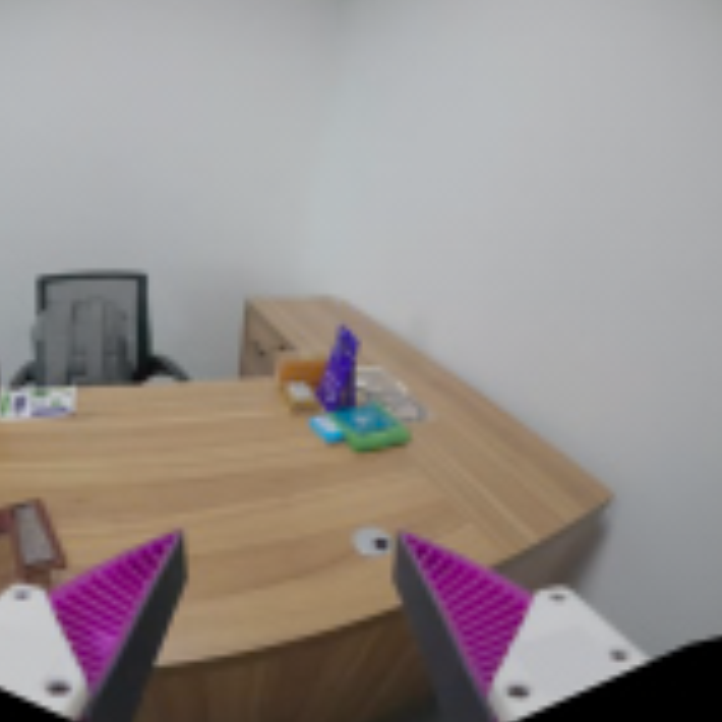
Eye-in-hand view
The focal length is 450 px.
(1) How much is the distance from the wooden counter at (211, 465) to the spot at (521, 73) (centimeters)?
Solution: 140.9 centimeters
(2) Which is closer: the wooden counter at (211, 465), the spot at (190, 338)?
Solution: the wooden counter at (211, 465)
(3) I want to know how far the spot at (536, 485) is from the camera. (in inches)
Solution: 36.6 inches
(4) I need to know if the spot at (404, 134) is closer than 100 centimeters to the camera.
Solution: no
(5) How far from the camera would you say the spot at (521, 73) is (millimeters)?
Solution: 1121 millimeters
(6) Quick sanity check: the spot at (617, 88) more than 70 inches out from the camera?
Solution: no
